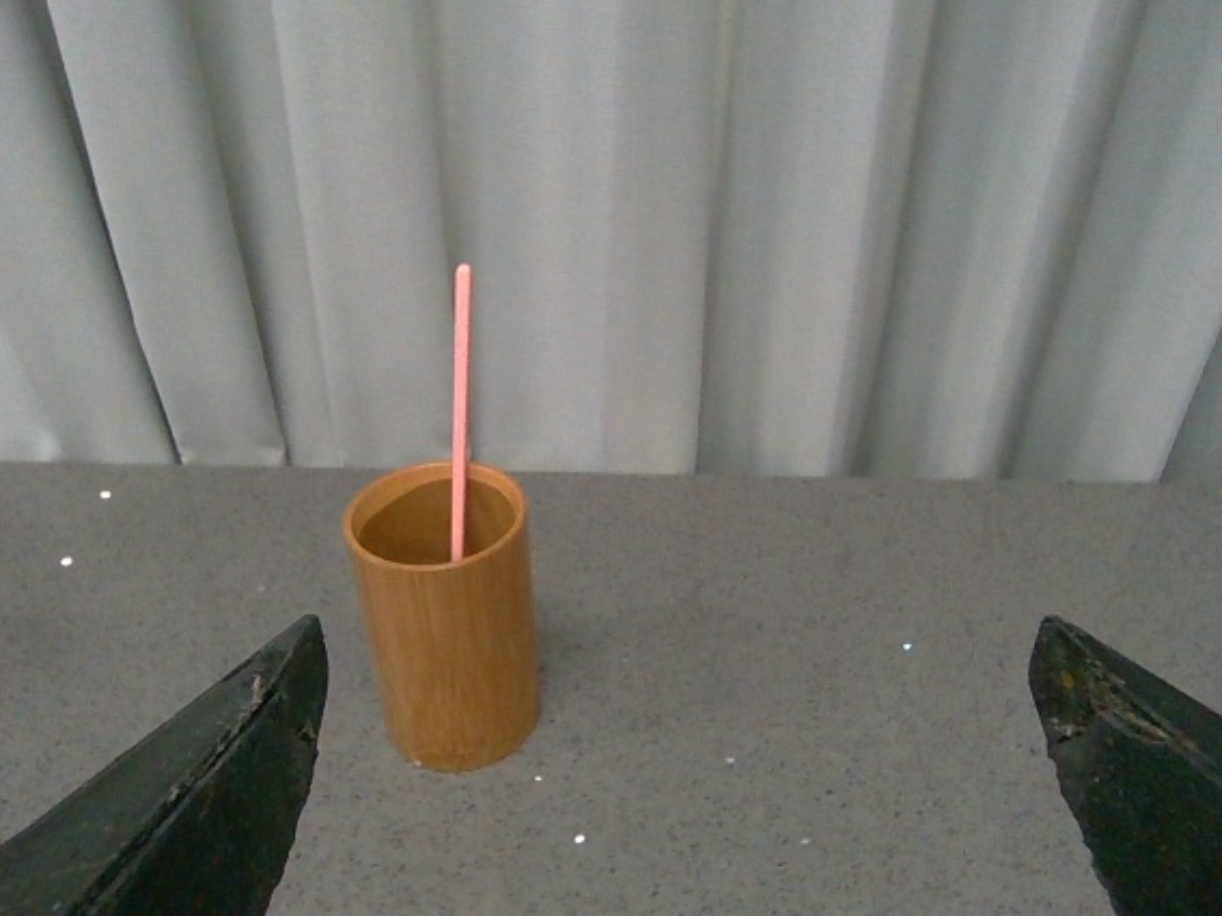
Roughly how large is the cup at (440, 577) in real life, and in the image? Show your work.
True size ≈ 15.0 cm
Edge pixels: (432, 465), (454, 770)
Size in the image = √((454 - 432)² + (770 - 465)²) = 306 px
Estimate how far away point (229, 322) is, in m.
0.596
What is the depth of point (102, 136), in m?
0.512
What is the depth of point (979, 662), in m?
0.484
